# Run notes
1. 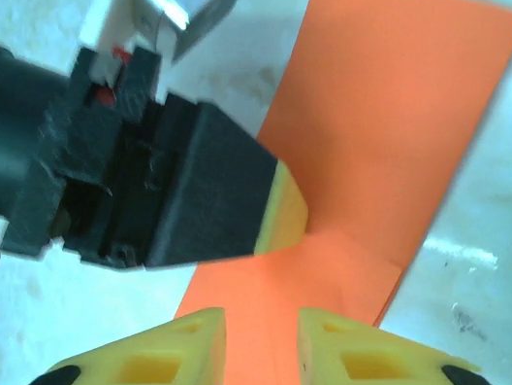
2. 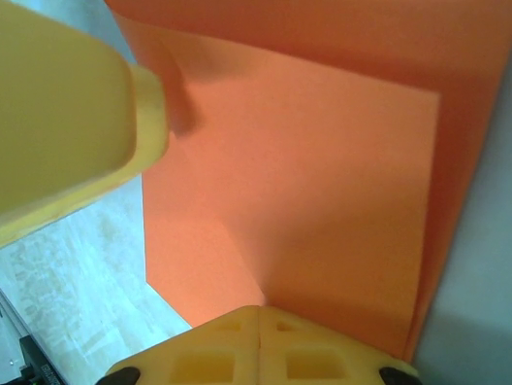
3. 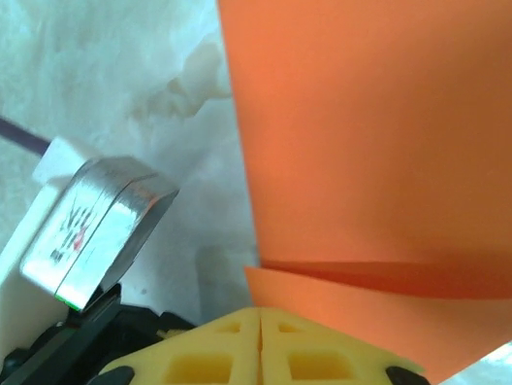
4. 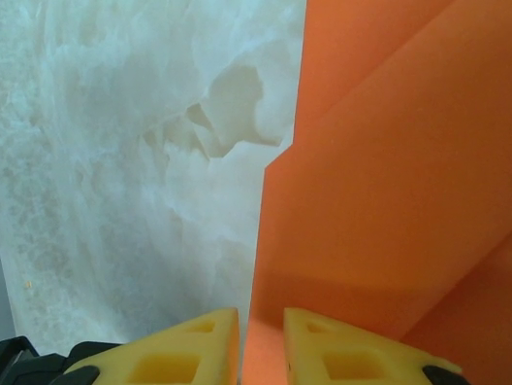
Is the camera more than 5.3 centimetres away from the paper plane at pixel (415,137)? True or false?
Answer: true
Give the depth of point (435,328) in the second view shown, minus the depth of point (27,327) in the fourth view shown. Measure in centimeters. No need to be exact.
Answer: -38 centimetres
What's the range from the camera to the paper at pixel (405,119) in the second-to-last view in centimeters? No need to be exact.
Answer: 11 centimetres
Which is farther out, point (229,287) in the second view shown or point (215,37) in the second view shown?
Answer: point (229,287) in the second view shown
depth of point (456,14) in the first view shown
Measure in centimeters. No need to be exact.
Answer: 15 centimetres
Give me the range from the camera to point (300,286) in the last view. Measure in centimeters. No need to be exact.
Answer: 10 centimetres
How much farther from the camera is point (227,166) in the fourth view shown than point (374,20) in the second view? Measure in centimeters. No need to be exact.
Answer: 7 centimetres
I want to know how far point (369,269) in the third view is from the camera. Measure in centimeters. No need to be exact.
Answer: 12 centimetres
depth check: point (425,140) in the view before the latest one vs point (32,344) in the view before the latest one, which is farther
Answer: point (32,344) in the view before the latest one
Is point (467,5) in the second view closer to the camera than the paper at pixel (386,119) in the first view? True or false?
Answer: true
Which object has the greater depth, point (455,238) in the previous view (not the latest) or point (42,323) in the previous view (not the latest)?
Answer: point (42,323) in the previous view (not the latest)
